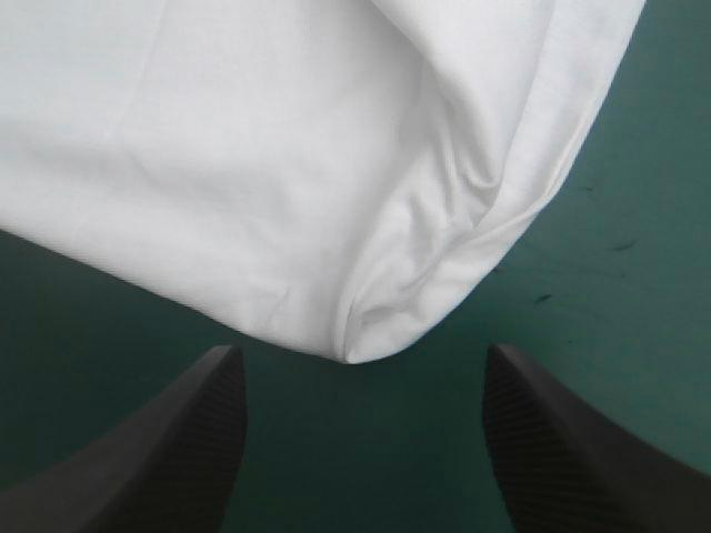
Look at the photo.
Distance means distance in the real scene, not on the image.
The distance separating point column 411, row 274 and point column 606, row 68 is roughly 97 mm.
The 3D distance between point column 71, row 349 and point column 104, row 86 comes to 105 mm.
The z-distance from the camera to point column 606, row 68 is 188 mm.
Measured from the camera, point column 71, row 349 is 221 mm away.
The distance of point column 452, row 225 from point column 588, row 473 is about 109 mm.
As for point column 104, row 86 and point column 452, row 225, the farther away is point column 104, row 86.
From the lens, point column 411, row 274 is about 178 mm away.
